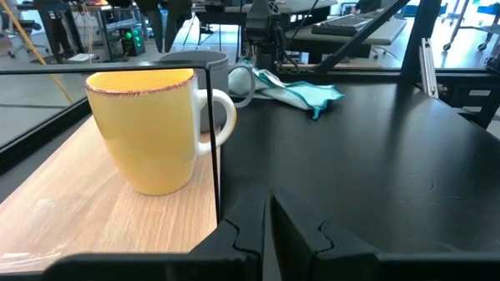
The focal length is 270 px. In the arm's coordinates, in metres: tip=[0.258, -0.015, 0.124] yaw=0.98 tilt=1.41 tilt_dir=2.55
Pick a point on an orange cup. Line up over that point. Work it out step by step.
Orange cup: at (145, 125)
Going straight down, the gripper lands: below the picture
Offset right in the picture ≈ -0.082 m
Offset up in the picture ≈ 0.097 m
Picture right, in the arm's axes = (cos(yaw), sin(yaw)) = (cos(0.98), sin(0.98)) = (0.557, 0.830)
Picture up, in the arm's axes = (-sin(yaw), cos(yaw)) = (-0.830, 0.557)
Move = offset right × picture right + offset up × picture up = -0.082 × (0.557, 0.830) + 0.097 × (-0.830, 0.557) = (-0.126, -0.014) m
Goal = tip + move = (0.258, -0.015) + (-0.126, -0.014) = (0.132, -0.029) m
Length of the move = √((-0.126)² + (-0.014)²) = 0.127 m
Lined up before moving (within 0.02 m)? 0.127 ≥ 0.02, so no
